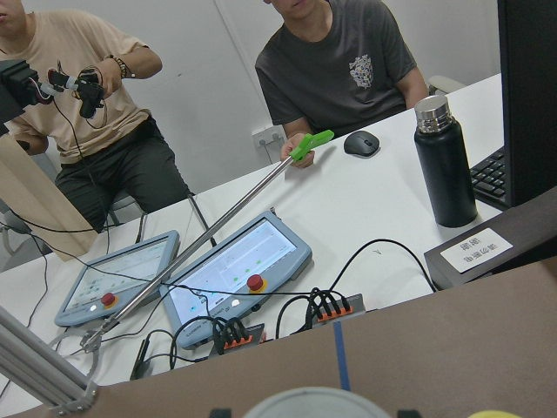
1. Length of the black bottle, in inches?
About 9.0 inches, I think.
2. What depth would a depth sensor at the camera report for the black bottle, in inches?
Maybe 25.0 inches.
